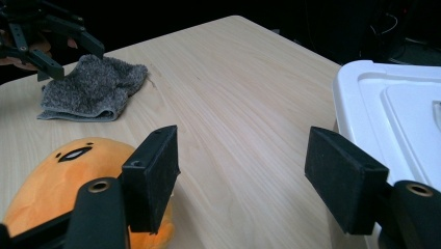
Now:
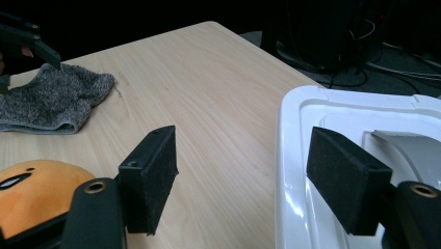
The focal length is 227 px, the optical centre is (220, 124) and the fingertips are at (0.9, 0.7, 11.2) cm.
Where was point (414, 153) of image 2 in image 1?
out of view
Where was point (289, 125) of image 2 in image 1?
[351, 95]
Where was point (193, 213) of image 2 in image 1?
[238, 195]
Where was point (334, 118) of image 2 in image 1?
[396, 90]
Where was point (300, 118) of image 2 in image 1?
[360, 90]
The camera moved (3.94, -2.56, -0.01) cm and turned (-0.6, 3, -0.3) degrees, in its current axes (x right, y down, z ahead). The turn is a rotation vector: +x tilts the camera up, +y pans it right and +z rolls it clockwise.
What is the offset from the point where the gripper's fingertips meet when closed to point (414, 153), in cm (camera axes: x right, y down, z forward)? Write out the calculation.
In image 1: out of view, so can't triangulate
Estimated depth ≈ 13.7 cm
Right of the camera ≈ 11.9 cm
Down from the camera ≈ 1.8 cm
From the fingertips = (right, down, depth) - fingertips = (11.9, 1.8, 13.7) - (0.9, 0.7, 11.2) = (11.0, 1.1, 2.5) cm
Between the fingers? no
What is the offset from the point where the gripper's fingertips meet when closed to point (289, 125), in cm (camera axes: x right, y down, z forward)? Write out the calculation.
In image 1: (351, 95)
Lens distortion: small
With the camera's turn undone = (351, 95) rotated by (0.6, -3, 0.3) degrees = (336, 94)
Parallax in x = 336 - 289 = 47 px
Pixels from centre = 336 - 220 = 116 px
Depth = (focal length × move right - pixels from centre × move ahead) / parallax = (227 × 3.94 - 116 × (-0.01)) / 47 = (894.38 - (-1.16)) / 47 = 895.54 / 47 = 19.1 cm
Right of the camera = (x - centre x) × depth / focal length = (289 - 220) × 19.1 / 227 = 5.8 cm
Down from the camera = (y - centre y) × depth / focal length = (125 - 124) × 19.1 / 227 = 0.1 cm
From the fingertips = (right, down, depth) - fingertips = (5.8, 0.1, 19.1) - (0.9, 0.7, 11.2) = (4.9, -0.6, 7.9) cm
Between the fingers? no
